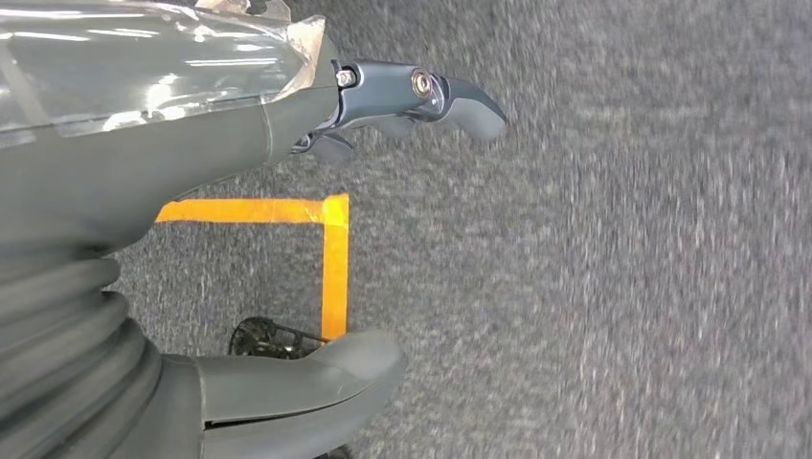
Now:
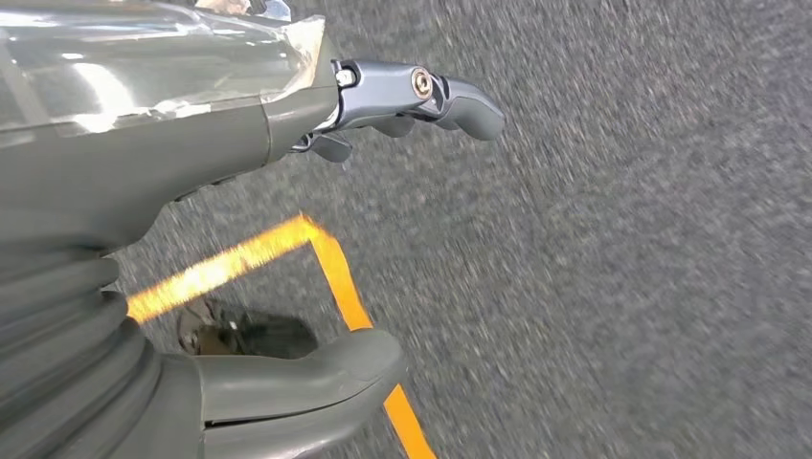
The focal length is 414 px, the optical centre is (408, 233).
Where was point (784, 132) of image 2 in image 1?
out of view
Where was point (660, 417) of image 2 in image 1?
out of view
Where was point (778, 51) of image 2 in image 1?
out of view
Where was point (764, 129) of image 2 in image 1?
out of view
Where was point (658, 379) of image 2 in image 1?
out of view
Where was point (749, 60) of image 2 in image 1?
out of view
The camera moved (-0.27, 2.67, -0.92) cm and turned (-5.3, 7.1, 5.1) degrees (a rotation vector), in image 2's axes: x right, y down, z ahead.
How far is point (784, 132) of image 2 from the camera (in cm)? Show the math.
Match in image 1: out of view, so can't triangulate
Depth by eye: about 48.1 cm
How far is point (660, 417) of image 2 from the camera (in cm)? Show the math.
Match in image 1: out of view, so can't triangulate
Depth by eye: about 48.9 cm
